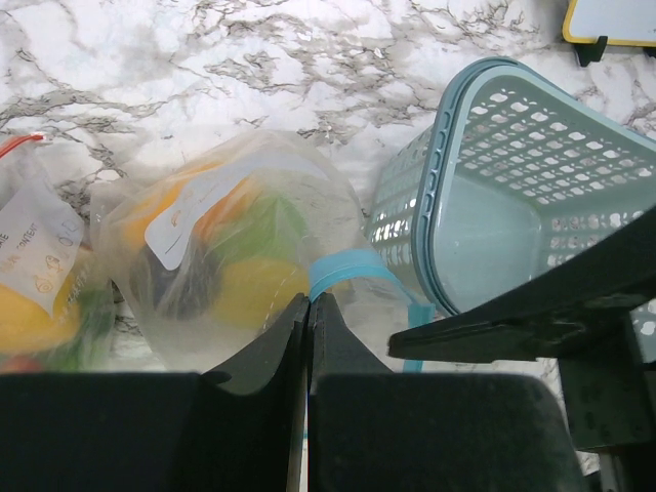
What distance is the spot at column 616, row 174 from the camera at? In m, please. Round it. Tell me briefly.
Close to 0.39 metres.
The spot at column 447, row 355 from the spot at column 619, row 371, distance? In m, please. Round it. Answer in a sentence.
They're about 0.06 metres apart.
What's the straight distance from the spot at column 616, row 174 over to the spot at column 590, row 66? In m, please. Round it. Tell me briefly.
Around 0.27 metres.
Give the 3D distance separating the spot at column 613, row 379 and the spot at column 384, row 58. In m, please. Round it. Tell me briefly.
Looks like 0.41 metres.
